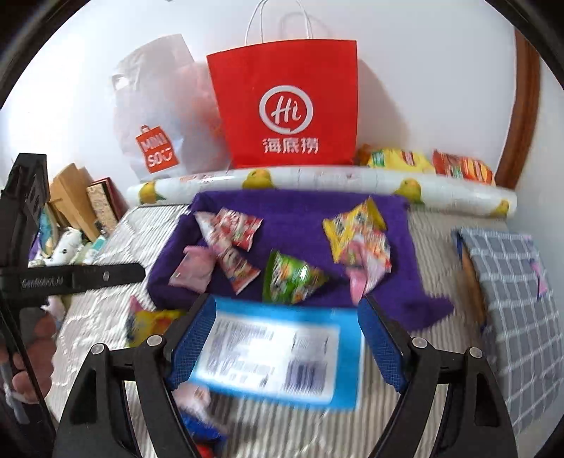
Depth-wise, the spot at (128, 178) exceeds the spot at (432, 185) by 27 cm.
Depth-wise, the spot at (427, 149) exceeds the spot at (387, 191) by 9 cm.
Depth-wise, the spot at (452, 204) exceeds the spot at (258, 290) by 4 cm.
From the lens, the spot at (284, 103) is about 29 cm away.
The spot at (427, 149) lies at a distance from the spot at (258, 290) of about 48 cm.
